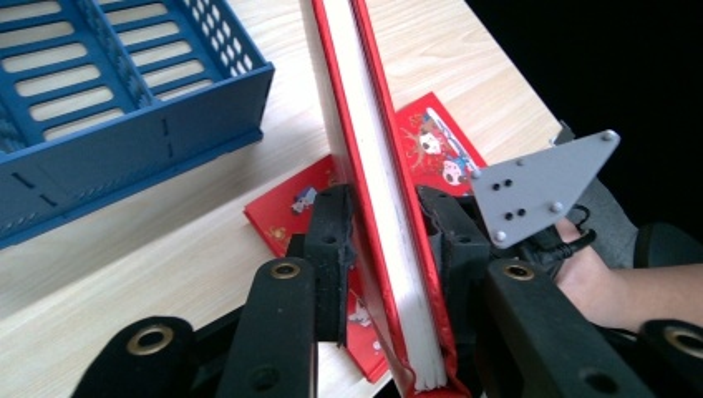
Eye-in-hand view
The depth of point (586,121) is 1.121 m.
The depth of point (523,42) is 1.166 m.
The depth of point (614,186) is 1.155 m.
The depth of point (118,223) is 0.277 m.
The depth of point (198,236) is 0.294 m.
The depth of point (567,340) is 0.055 m.
